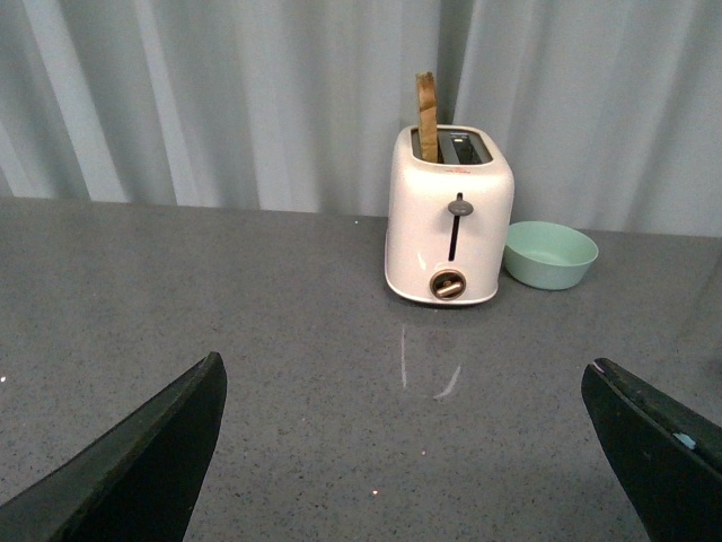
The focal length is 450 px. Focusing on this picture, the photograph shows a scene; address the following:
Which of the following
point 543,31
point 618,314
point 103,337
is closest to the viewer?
point 103,337

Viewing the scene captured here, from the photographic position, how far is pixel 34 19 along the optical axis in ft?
2.002

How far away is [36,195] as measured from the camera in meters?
0.792

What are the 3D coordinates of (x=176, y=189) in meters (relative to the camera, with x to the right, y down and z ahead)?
(-0.308, -0.147, 0.750)

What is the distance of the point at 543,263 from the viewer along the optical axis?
54.3cm

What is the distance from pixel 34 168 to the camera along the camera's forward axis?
2.482 feet

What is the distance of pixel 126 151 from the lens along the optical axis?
0.729m

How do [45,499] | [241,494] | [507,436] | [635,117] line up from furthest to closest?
[635,117], [507,436], [241,494], [45,499]

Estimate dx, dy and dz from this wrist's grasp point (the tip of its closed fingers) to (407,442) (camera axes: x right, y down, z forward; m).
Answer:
(0.030, 0.115, 0.270)

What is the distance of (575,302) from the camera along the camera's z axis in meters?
0.553

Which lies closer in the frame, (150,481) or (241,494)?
(150,481)

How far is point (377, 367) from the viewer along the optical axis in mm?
446

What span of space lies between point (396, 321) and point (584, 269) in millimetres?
248

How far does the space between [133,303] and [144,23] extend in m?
0.373

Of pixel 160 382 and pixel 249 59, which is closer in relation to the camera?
pixel 160 382

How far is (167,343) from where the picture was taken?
1.544 feet

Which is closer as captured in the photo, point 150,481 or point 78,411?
point 150,481

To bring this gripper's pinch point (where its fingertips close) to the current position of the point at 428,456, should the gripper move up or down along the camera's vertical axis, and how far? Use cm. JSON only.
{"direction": "down", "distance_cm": 12.2}

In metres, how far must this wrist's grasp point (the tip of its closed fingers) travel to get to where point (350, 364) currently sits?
0.355

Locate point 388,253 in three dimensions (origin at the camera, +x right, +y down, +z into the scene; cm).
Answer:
(3.3, -2.8, 53.0)

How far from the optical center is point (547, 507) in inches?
12.79

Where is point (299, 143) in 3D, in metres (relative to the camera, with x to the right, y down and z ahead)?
(-0.094, -0.204, 0.689)

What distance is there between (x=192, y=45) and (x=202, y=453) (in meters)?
0.680

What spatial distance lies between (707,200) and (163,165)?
2.844 ft

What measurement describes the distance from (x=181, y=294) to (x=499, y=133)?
49.6cm

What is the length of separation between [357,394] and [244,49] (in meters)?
0.498

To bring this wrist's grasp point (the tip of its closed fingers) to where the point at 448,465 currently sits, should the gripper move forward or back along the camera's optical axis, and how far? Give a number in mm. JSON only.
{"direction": "forward", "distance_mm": 251}
